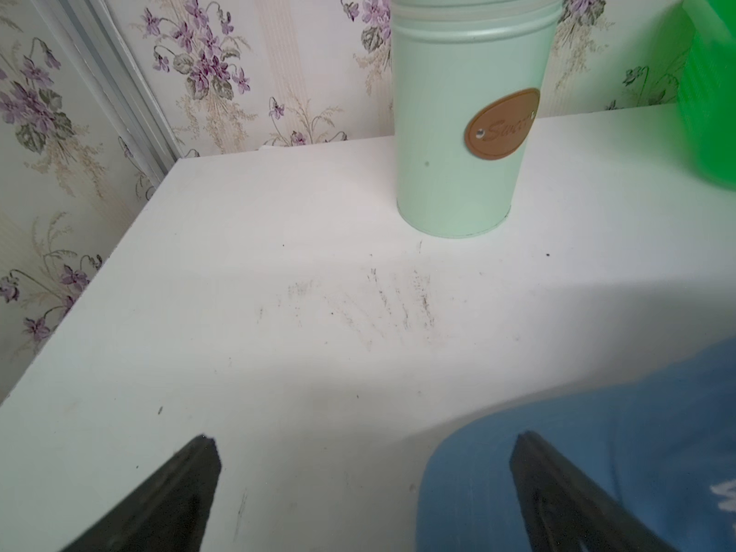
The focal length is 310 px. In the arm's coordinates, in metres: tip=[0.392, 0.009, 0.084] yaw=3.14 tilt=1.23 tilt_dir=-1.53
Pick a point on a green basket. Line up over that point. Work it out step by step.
Green basket: pixel (726, 117)
Where the gripper would land: (384, 500)
Offset right in the image ≈ 0.282 m
Offset up in the image ≈ 0.218 m
Image right, in the arm's axes = (cos(yaw), sin(yaw)) = (cos(3.14), sin(3.14)) = (-1.000, 0.002)
Image up, in the arm's axes = (-sin(yaw), cos(yaw)) = (-0.002, -1.000)
Move = offset right * image right + offset up * image up = 0.282 * (-1.000, 0.002) + 0.218 * (-0.002, -1.000) = (-0.282, -0.217) m
New position = tip + move = (0.392, 0.009) + (-0.282, -0.217) = (0.110, -0.208) m
Distance to move = sqrt((-0.282)^2 + (-0.217)^2) = 0.356 m
Lined up before moving (within 0.02 m)? 0.356 >= 0.02, so no
